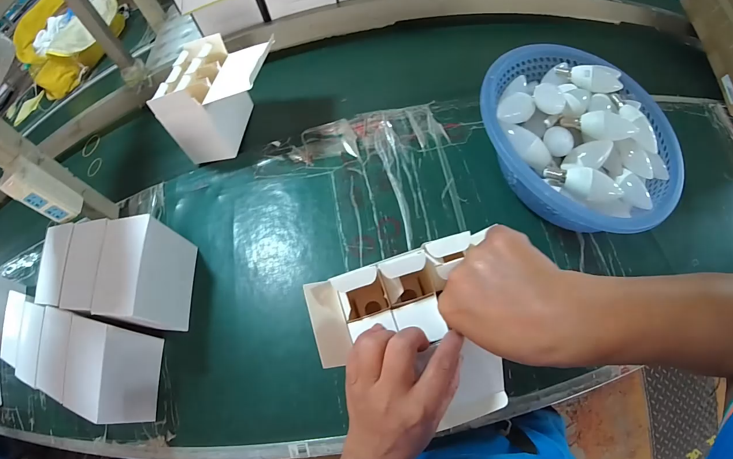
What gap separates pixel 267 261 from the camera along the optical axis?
0.427 meters

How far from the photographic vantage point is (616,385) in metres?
0.930

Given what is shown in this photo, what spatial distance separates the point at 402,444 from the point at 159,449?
0.356 metres

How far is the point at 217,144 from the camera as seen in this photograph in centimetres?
46.8

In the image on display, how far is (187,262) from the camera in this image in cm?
42.0

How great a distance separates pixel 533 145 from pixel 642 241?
9.14 inches

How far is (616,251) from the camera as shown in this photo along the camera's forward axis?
387 mm

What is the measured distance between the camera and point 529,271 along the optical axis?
7.70 inches

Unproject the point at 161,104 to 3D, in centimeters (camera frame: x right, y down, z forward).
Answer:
(-26.8, -17.1, 39.1)

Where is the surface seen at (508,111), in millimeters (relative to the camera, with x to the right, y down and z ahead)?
(168, -145, 387)

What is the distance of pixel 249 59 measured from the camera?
406 millimetres

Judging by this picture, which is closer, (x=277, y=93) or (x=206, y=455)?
(x=206, y=455)

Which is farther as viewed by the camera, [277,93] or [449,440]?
[277,93]

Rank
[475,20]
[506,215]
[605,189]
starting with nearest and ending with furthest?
1. [605,189]
2. [506,215]
3. [475,20]

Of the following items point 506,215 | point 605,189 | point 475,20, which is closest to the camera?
point 605,189

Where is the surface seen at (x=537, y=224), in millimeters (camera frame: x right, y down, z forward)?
(217, -9, 415)

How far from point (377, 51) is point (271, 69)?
0.210 m

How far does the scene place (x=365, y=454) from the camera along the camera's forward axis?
236mm

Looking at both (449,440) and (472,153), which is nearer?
(449,440)

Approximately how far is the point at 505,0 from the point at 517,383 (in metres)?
0.688

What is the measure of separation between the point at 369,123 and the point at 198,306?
0.345 meters

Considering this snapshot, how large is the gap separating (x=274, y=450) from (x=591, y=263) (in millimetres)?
454

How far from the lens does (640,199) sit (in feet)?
1.085
